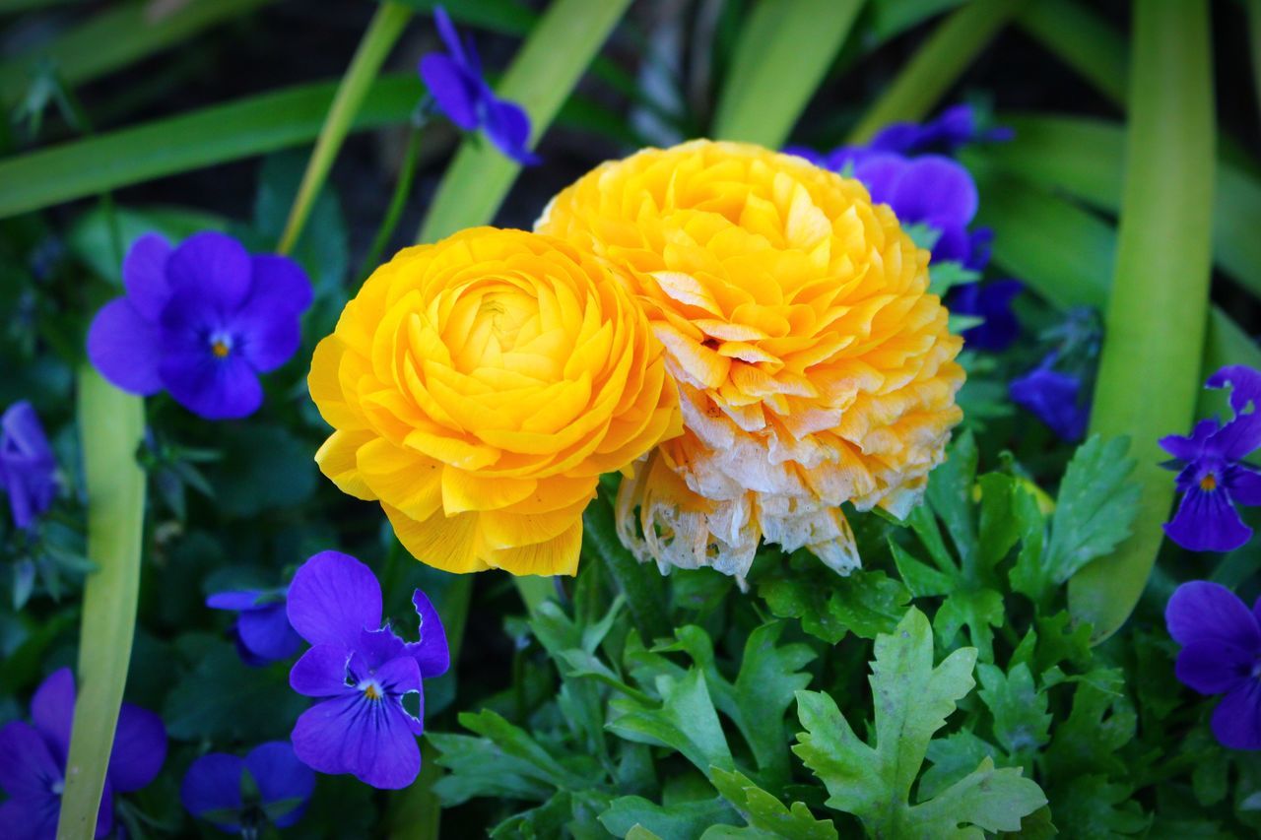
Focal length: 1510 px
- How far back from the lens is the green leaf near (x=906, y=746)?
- About 30.4 centimeters.
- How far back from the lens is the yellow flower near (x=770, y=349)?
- About 27.6 centimeters.
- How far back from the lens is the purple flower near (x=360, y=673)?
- About 31.7 centimeters.
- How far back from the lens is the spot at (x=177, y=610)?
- About 41.0 centimeters.
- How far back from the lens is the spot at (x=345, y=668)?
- About 31.0 centimeters.
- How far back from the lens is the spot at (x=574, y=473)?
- About 26.4 centimeters.
